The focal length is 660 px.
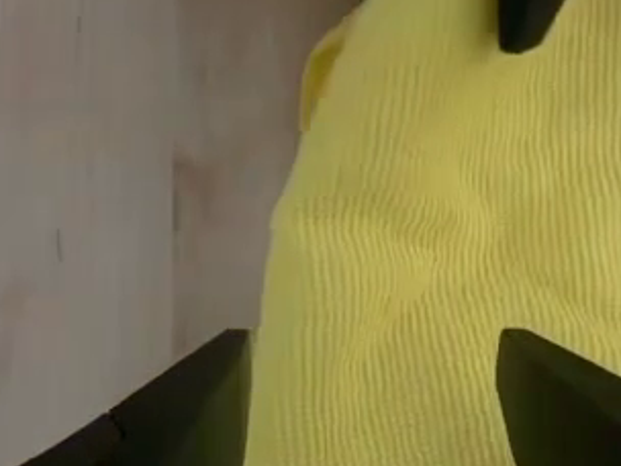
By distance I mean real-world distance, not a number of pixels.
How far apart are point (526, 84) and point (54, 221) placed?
11.4cm

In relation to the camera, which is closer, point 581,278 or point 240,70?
point 581,278

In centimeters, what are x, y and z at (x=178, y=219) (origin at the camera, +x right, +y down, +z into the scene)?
(-3.2, -0.3, 16.0)

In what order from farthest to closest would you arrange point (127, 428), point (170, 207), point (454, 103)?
point (170, 207) → point (454, 103) → point (127, 428)

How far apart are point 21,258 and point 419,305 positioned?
0.094 meters

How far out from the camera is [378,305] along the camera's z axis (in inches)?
5.35

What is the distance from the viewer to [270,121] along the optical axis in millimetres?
164

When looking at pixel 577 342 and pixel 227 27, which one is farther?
pixel 227 27

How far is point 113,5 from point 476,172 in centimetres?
10.0

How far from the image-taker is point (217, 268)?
0.158 m

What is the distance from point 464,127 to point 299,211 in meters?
0.040

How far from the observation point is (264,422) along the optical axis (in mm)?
130

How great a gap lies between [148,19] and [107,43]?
1.2 cm

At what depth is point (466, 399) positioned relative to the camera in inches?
5.33

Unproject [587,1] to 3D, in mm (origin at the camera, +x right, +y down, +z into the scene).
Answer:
(65, -54, 153)

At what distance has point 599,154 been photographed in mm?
148

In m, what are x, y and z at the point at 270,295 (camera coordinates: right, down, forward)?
(-0.008, 0.013, 0.135)

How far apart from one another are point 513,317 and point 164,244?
8.2cm

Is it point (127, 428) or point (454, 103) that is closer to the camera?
point (127, 428)

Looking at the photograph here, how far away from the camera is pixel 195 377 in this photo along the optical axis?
8.6cm

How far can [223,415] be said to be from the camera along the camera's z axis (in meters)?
0.085

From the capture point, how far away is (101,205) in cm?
16.1

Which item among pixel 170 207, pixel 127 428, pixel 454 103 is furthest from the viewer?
pixel 170 207
